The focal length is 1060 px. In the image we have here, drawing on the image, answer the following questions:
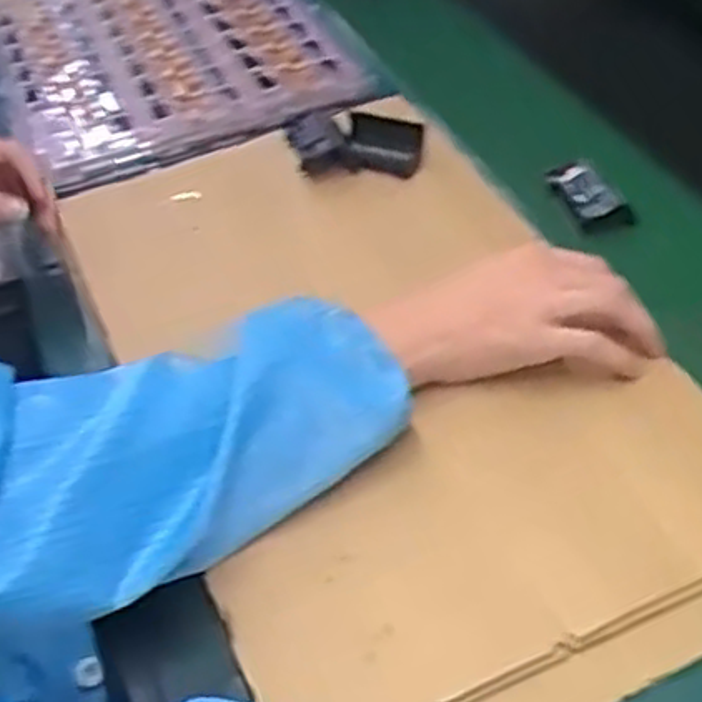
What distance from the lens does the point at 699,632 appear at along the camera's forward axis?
50.3cm

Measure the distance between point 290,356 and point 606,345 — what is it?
18.8 cm

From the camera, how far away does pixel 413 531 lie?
0.560m

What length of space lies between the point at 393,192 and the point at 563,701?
448 millimetres

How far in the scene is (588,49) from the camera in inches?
56.70

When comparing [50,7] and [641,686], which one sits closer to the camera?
[641,686]

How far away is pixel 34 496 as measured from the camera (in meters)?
0.504

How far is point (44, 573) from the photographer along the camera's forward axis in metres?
0.493

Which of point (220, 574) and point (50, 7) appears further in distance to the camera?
point (50, 7)

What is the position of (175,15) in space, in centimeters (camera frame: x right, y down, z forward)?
(-17.5, -33.6, 106.3)

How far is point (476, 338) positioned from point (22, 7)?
0.723 metres

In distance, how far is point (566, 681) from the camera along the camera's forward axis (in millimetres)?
494

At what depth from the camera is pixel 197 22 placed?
40.88 inches

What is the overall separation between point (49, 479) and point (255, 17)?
651 millimetres

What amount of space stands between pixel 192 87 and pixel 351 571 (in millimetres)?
531

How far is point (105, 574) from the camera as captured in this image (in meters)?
0.508

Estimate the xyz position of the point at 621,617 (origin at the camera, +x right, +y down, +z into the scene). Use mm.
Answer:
(131, 129, 509)

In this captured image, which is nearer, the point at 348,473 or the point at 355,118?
the point at 348,473

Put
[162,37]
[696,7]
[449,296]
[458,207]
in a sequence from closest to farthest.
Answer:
[449,296] < [458,207] < [162,37] < [696,7]

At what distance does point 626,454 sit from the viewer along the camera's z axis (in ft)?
1.889

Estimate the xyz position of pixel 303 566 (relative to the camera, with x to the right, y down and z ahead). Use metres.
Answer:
(-0.024, 0.112, 0.553)

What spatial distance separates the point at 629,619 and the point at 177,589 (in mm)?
227

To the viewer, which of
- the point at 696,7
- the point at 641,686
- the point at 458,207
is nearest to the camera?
the point at 641,686
